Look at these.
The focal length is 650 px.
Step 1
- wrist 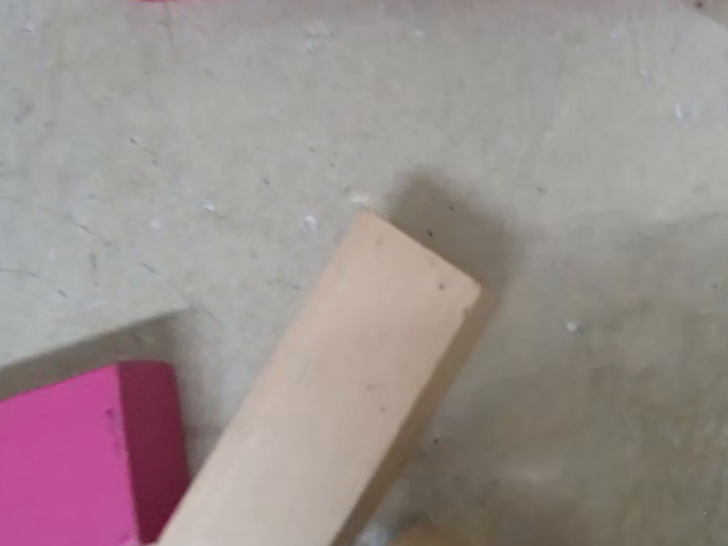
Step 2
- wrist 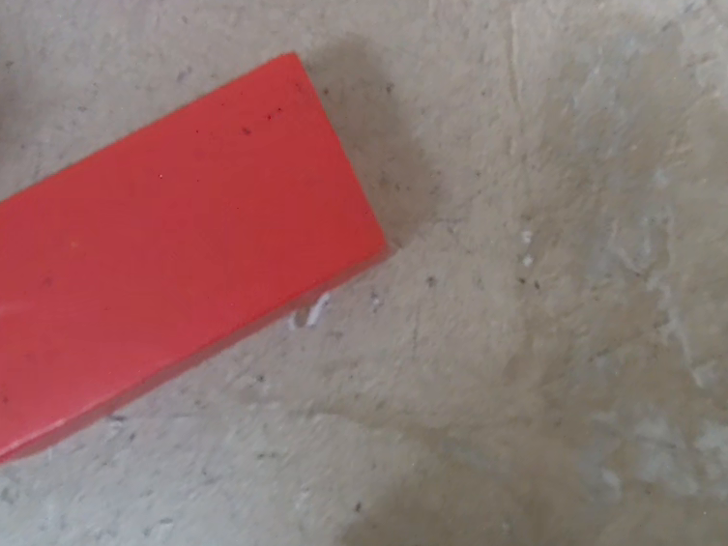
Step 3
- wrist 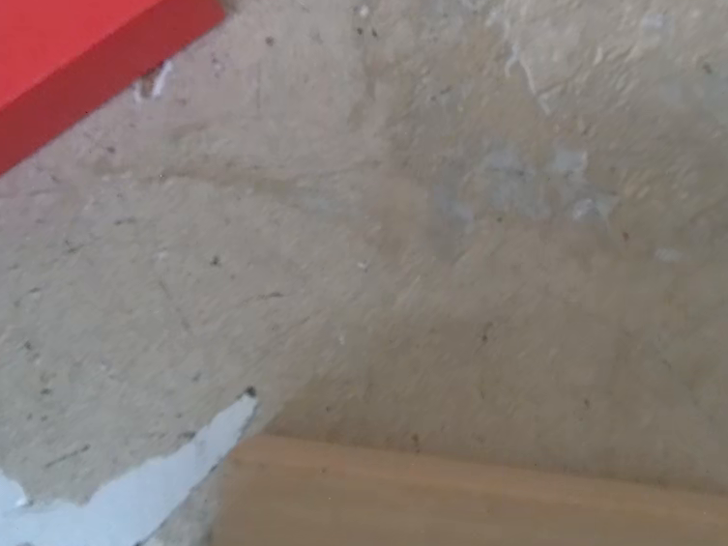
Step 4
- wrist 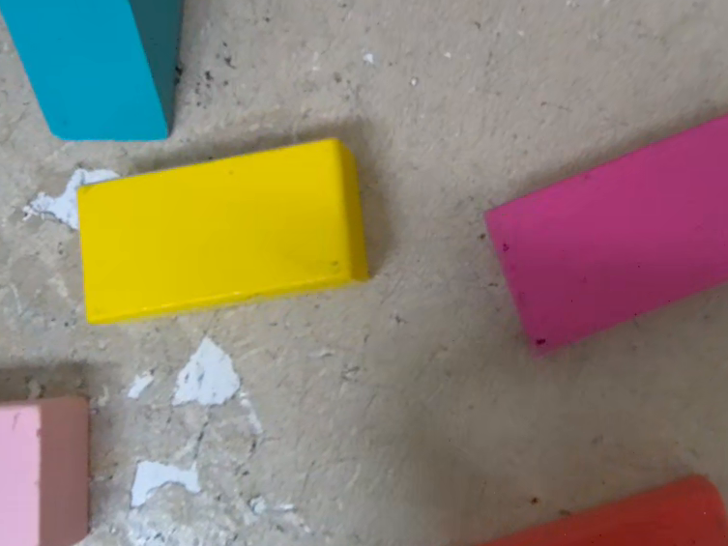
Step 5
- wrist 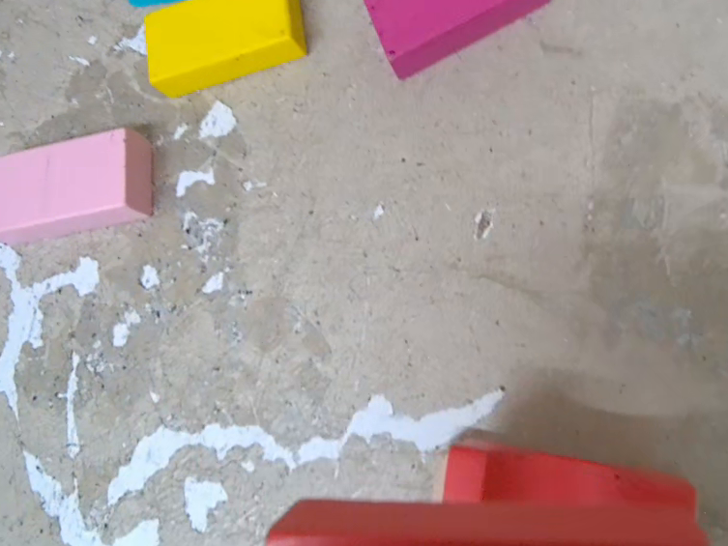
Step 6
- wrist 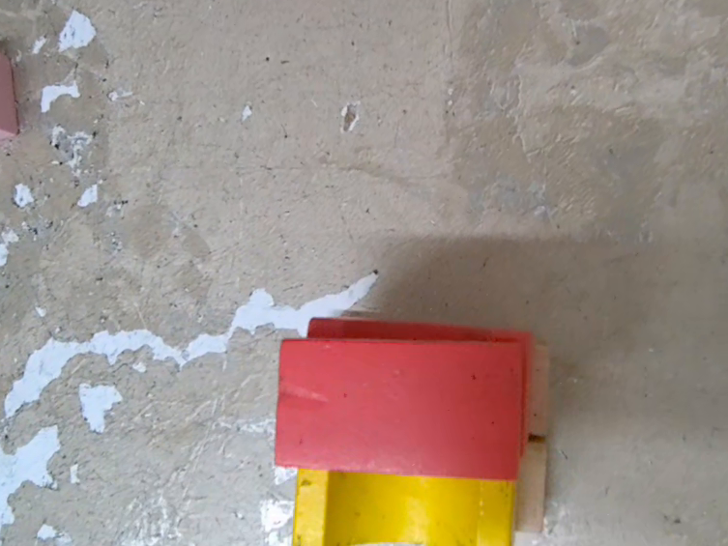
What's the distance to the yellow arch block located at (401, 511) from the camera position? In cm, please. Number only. 18.1
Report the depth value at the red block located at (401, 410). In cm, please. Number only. 15.7
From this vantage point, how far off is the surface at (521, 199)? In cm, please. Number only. 21.1
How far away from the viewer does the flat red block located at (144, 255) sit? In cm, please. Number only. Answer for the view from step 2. 9.5
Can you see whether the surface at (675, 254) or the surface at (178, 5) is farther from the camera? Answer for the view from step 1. surface at (178, 5)
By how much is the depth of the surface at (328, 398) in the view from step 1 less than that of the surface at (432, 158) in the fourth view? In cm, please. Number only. 4.0
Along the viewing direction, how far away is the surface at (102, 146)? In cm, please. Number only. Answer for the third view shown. 11.3
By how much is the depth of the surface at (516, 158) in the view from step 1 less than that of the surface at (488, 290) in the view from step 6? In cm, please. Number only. 9.8
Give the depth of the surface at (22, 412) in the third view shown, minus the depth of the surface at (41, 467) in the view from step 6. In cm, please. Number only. -14.2
